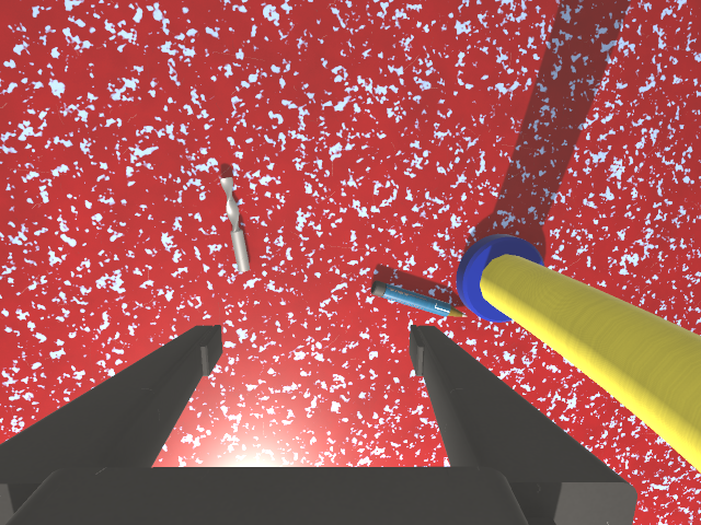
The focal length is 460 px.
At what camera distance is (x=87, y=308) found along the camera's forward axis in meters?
0.415

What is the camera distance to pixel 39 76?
1.207 ft

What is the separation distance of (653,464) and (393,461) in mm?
342

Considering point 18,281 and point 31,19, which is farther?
point 18,281

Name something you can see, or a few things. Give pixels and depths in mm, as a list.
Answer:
- marker (414, 300): 453 mm

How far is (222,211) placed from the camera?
0.416m

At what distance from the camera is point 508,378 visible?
0.511 meters

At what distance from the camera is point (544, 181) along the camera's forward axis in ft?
1.525

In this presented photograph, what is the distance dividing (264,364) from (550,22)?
0.427m

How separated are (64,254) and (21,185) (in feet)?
0.213

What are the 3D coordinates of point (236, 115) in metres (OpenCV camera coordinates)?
(-0.100, -0.129, 0.400)

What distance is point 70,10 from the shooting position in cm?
36.2

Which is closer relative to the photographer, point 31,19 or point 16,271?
point 31,19

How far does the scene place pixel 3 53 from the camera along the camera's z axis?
360mm

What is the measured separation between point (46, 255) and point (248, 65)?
24.1 cm

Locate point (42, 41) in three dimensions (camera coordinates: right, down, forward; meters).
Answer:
(-0.244, -0.176, 0.363)

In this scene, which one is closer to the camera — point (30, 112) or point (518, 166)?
point (30, 112)

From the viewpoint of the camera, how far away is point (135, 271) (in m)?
0.415
